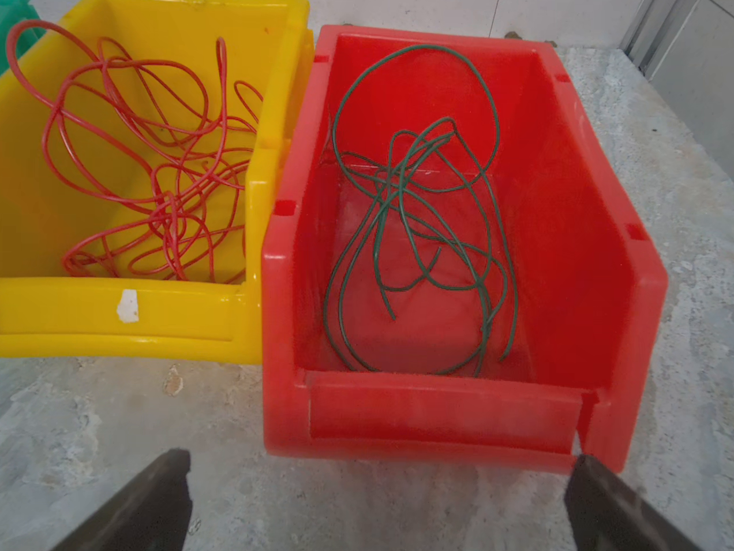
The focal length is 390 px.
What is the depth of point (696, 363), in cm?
19.1
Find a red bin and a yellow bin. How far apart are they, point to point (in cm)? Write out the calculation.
Red bin: at (553, 399), depth: about 13.0 cm
Yellow bin: at (3, 219), depth: about 15.6 cm
Difference in the image plane: about 21.7 cm
Depth difference = 15.6 - 13.0 = 2.6 cm
Distance = sqrt(difference in the image plane^2 + depth difference^2) = sqrt(21.7^2 + 2.6^2) = 21.9 cm
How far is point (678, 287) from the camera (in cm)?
21.5
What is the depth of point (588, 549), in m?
0.084
